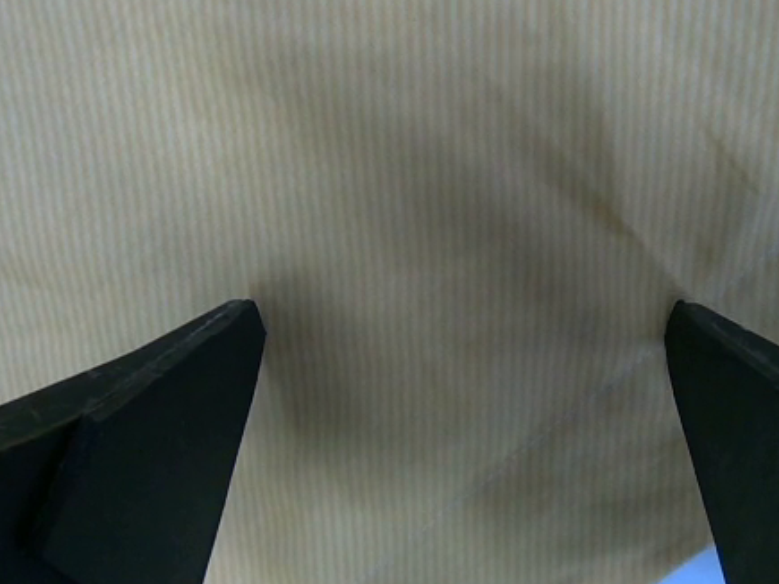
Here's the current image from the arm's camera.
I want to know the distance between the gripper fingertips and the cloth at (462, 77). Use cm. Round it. Approx. 5 cm
